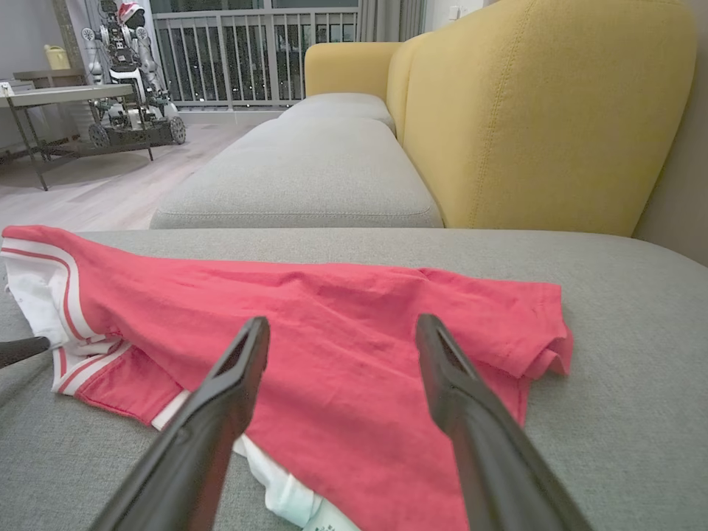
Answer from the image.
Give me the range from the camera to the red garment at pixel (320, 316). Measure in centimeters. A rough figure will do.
That's 25 centimeters.
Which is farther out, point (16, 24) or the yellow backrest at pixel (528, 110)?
The farther one is point (16, 24).
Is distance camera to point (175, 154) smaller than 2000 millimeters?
no
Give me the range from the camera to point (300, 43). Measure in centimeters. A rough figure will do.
Close to 369 centimeters.
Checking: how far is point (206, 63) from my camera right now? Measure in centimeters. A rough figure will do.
It's roughly 382 centimeters from the lens.
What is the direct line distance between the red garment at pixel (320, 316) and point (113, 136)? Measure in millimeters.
It comes to 3165 millimeters.
